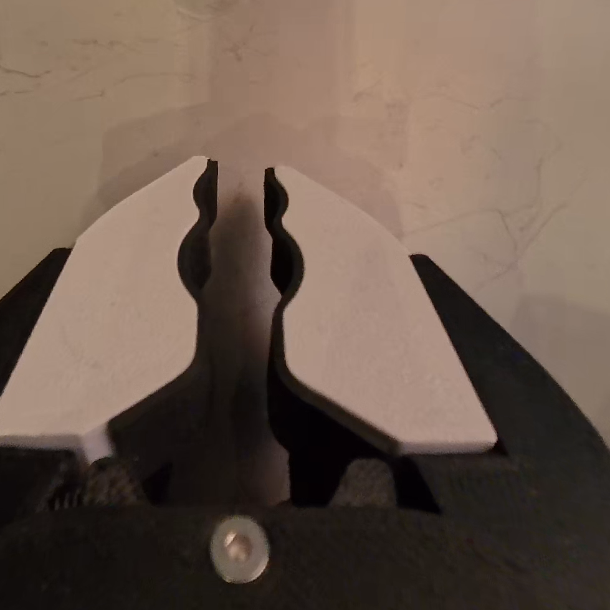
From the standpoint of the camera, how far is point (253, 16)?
0.506ft

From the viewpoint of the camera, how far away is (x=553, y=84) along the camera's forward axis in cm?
19.2

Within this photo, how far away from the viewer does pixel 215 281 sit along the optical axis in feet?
0.481

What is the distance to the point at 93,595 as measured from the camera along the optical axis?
5.2 centimetres

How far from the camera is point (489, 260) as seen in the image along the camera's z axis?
177 mm

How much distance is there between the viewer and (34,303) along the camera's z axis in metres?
0.080

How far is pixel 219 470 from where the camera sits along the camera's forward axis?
14.5 cm

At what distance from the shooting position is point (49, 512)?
5.6cm
